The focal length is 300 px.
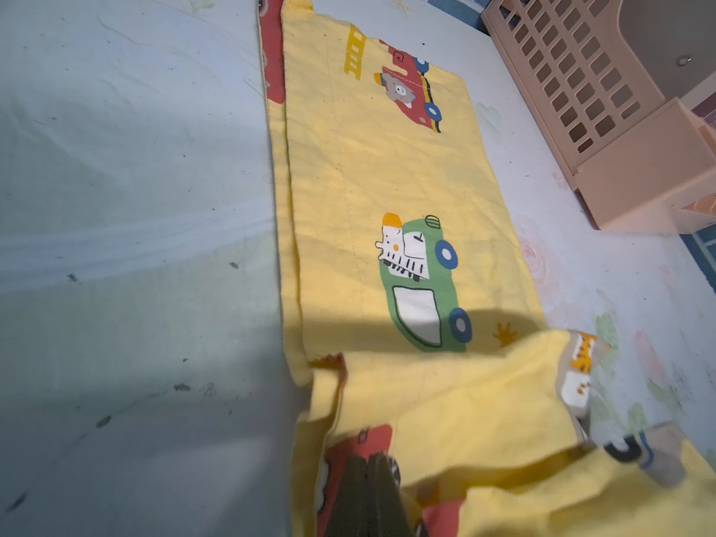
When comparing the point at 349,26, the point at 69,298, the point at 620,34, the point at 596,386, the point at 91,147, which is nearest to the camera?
the point at 69,298

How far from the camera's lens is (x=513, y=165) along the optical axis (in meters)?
0.279

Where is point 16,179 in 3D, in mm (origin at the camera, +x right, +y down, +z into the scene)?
(-115, -28, 106)

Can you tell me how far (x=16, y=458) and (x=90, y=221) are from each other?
69 mm

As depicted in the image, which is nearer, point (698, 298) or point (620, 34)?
point (620, 34)

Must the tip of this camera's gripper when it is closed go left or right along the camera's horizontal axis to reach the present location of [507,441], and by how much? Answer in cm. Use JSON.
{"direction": "right", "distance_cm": 6.4}

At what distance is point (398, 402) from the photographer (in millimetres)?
107

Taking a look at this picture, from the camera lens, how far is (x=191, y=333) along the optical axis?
10.8 cm

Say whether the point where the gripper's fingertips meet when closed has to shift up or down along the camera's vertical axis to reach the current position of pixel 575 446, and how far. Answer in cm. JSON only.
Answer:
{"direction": "down", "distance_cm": 2.8}

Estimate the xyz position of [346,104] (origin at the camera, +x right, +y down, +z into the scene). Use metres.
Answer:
(-0.007, -0.097, 0.195)

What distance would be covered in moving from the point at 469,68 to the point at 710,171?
0.224 meters

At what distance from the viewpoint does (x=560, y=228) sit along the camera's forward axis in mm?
272

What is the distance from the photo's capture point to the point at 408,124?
21.5cm

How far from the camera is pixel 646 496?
0.429 ft

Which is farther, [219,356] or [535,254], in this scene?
[535,254]

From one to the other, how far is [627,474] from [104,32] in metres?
0.311

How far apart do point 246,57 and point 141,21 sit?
0.048 m

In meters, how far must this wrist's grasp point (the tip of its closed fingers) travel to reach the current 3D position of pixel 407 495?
0.031

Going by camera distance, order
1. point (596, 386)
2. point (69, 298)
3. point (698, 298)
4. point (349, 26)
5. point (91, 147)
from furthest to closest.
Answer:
point (698, 298), point (349, 26), point (596, 386), point (91, 147), point (69, 298)

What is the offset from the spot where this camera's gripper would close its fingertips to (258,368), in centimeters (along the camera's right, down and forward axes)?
(-4.0, -1.9, 1.9)

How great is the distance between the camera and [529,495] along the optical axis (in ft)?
0.398

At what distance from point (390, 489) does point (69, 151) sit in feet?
0.507

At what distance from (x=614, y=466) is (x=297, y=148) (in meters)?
0.216

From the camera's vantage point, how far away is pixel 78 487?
3.21 inches

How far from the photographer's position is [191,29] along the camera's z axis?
16.8 cm

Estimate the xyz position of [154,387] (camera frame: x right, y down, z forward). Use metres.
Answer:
(-0.065, 0.036, 0.098)

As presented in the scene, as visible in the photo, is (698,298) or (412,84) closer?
(412,84)
